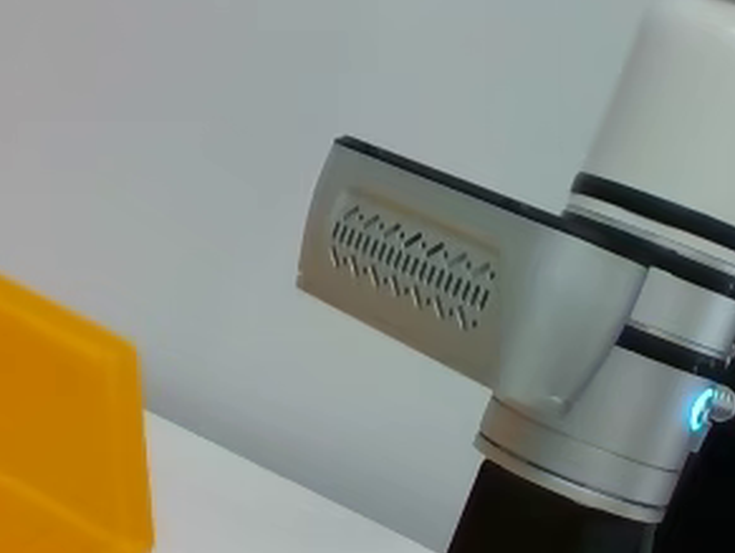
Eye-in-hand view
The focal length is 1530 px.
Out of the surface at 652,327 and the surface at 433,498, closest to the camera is the surface at 652,327.
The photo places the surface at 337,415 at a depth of 34.3 in.
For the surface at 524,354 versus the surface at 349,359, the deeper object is the surface at 349,359.
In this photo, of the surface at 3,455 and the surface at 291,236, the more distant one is the surface at 291,236.
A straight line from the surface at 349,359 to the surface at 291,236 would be 3.0 in long.
